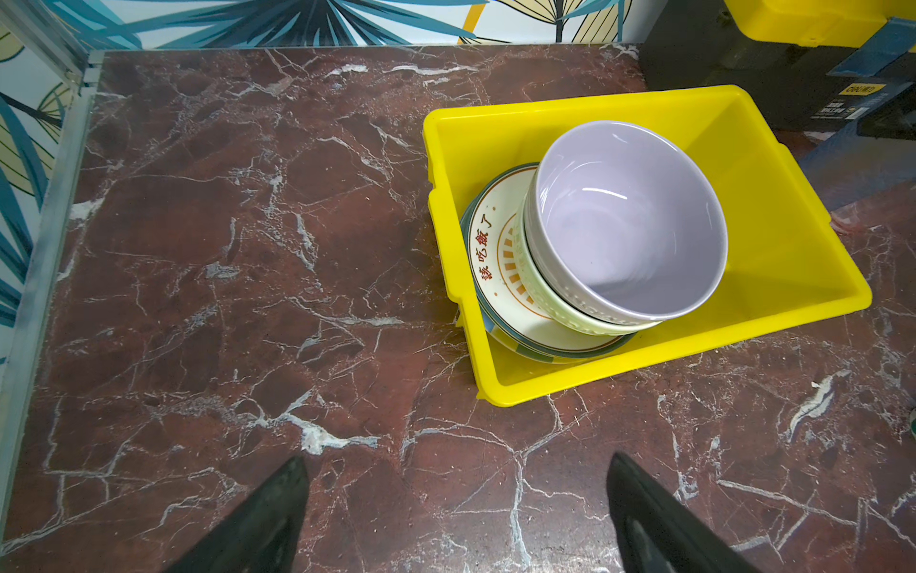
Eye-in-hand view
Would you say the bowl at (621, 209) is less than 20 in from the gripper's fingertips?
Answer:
yes
